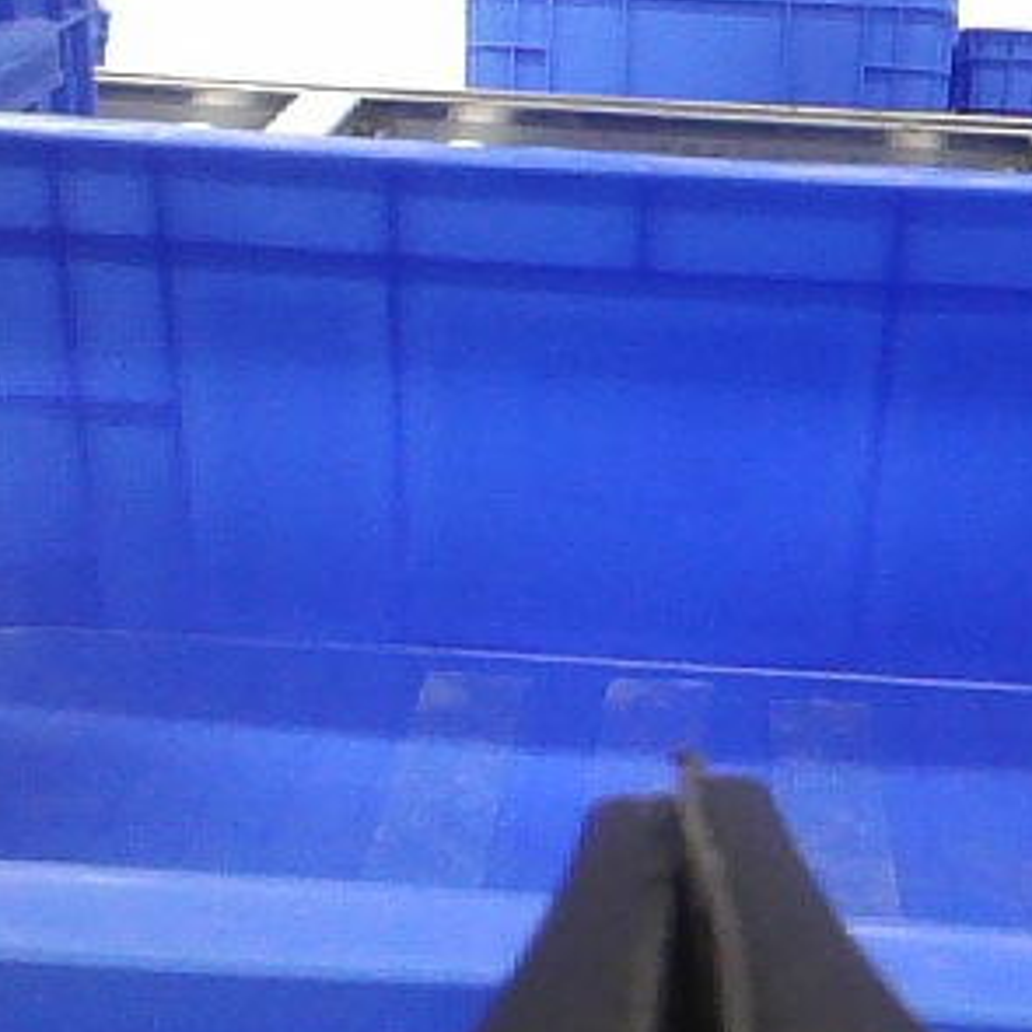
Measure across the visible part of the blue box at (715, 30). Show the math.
True size ≈ 41.5 cm
Endpoints: (470, 18), (952, 43)
Apparent size = √((952 - 470)² + (43 - 18)²) = 483 px
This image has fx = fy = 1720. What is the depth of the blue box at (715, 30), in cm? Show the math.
Depth = focal length × true size / apparent size = 1720 × 41.5 / 483 = 147.8 cm
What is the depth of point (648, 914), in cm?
9.4
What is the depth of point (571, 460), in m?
0.50
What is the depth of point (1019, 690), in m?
0.52
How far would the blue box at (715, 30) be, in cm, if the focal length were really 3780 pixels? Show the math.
Depth = focal length × true size / apparent size = 3780 × 41.5 / 483 = 324.8 cm
